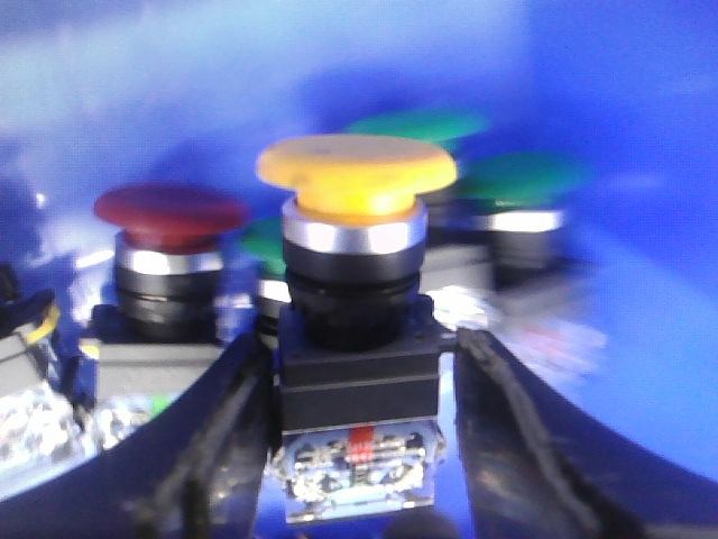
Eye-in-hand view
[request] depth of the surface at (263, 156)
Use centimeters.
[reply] 9.5
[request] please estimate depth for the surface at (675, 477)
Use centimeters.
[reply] 6.3
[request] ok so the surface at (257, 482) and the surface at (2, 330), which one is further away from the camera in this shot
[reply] surface at (2, 330)
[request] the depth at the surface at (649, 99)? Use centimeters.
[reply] 14.9
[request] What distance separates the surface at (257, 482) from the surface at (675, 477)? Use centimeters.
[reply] 6.4
